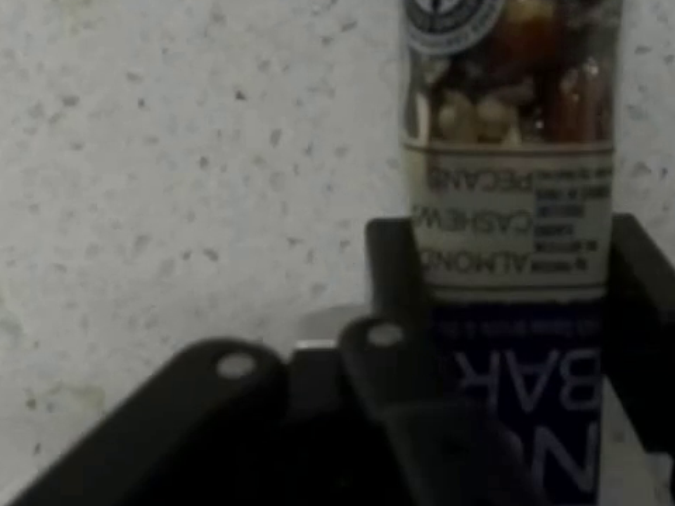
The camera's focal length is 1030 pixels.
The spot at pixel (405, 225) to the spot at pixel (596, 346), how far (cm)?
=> 3.4cm
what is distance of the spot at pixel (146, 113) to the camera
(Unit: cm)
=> 19.1cm
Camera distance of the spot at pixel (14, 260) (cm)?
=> 19.7cm
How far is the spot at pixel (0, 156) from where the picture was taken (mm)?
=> 192mm
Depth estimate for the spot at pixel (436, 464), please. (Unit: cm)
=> 9.6cm
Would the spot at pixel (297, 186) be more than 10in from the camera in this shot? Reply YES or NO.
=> NO
